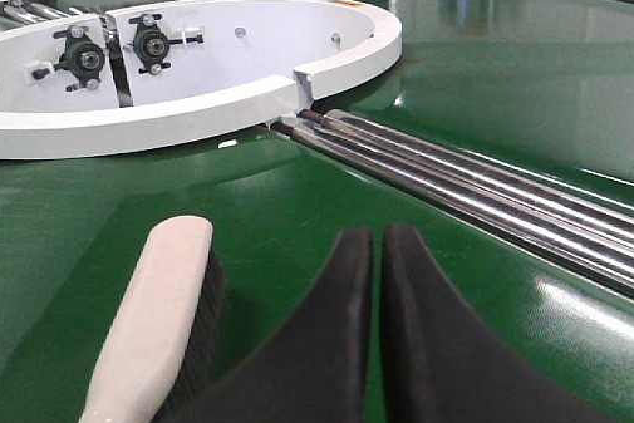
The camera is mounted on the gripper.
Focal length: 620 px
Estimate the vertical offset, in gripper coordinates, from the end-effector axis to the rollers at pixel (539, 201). down by 163 mm
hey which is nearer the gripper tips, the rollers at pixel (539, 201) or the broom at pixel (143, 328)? broom
